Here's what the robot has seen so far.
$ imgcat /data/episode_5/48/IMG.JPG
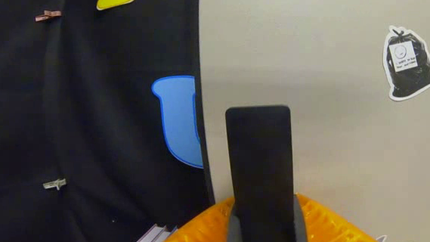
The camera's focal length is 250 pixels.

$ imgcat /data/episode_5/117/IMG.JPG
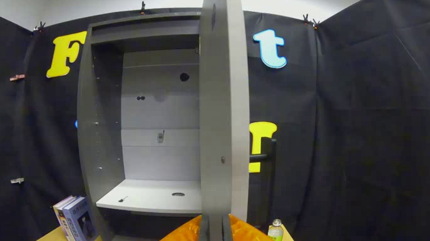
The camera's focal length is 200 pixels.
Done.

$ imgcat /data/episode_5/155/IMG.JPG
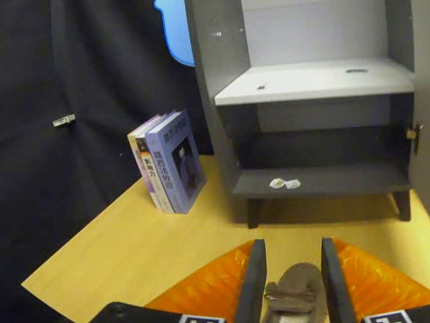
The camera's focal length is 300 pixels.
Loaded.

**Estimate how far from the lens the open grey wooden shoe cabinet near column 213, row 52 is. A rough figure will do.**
483mm from the camera.

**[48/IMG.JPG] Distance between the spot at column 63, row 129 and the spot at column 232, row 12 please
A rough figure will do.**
That's roughly 825mm.

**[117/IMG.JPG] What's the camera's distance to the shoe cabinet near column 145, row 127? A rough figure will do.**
Roughly 796mm.

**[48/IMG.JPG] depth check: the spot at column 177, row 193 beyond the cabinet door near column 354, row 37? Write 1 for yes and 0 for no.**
1

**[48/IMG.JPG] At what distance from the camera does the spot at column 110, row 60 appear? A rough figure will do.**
Looks like 729mm.

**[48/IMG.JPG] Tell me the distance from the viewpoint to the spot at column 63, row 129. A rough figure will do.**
Around 748mm.

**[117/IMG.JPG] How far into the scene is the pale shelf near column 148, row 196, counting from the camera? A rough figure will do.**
Maybe 614mm.

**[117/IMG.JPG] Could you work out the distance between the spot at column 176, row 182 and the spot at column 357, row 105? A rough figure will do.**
Around 918mm.

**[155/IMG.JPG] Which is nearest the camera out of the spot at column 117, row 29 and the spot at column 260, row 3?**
That's the spot at column 260, row 3.

